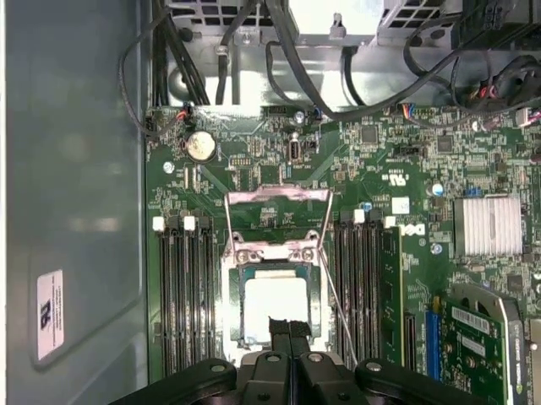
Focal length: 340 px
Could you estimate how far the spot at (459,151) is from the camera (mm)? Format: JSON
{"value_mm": 253}
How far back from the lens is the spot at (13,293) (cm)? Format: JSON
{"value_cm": 10.7}
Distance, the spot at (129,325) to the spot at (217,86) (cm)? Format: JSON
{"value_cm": 18.1}
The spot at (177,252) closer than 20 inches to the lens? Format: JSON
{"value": true}
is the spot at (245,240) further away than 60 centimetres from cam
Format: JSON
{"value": false}
